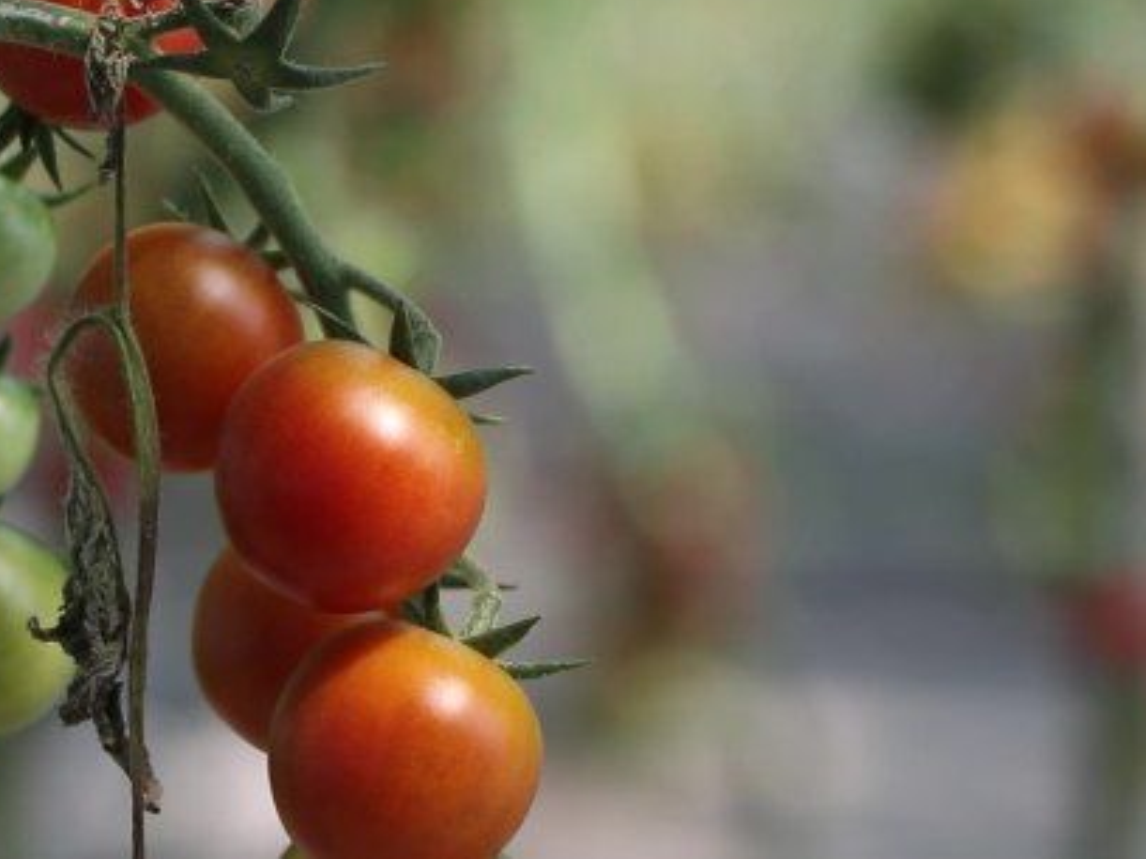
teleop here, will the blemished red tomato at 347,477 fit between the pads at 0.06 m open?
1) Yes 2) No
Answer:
1
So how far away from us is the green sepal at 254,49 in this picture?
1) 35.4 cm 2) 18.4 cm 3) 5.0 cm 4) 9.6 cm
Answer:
1
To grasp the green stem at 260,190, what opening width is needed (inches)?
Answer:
0.2 in
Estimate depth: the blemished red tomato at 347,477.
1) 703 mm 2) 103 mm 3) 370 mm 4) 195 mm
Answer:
3
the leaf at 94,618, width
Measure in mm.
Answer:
10 mm
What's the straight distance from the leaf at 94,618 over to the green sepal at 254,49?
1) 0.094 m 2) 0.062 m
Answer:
2
